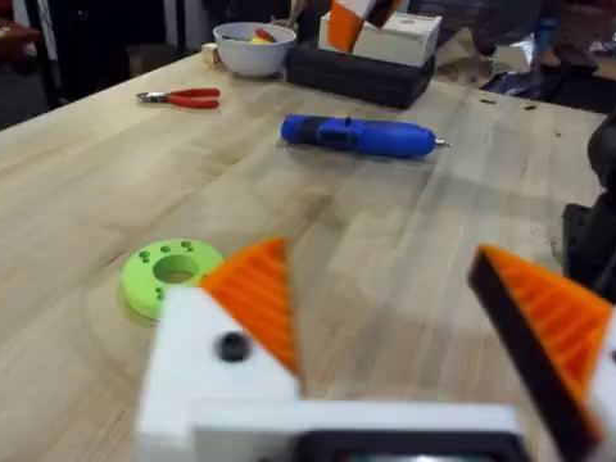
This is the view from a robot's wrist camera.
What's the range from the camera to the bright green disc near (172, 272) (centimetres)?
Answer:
40.8
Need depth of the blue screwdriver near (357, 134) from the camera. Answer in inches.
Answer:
24.6
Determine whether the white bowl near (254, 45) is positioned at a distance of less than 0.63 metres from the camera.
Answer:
no
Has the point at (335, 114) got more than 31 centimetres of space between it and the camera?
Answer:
yes
